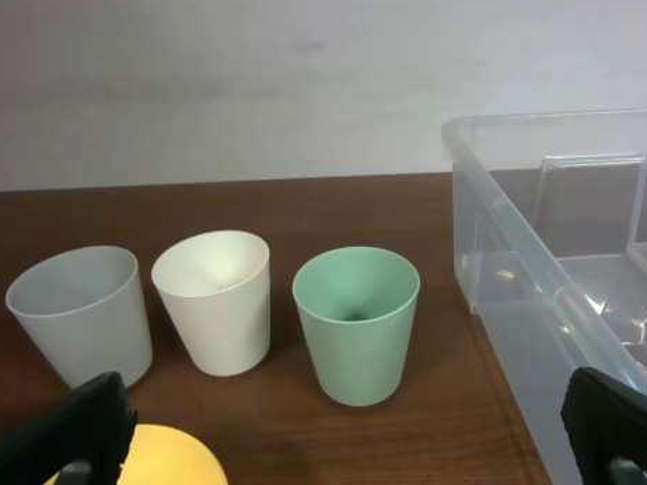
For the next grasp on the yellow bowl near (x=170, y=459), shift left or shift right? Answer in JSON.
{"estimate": "left"}

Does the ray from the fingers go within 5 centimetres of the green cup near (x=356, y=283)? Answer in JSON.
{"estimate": false}

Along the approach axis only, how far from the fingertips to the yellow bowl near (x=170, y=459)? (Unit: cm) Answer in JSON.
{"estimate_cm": 8.7}

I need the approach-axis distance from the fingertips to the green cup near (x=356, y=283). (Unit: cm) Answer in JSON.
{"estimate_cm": 20.1}

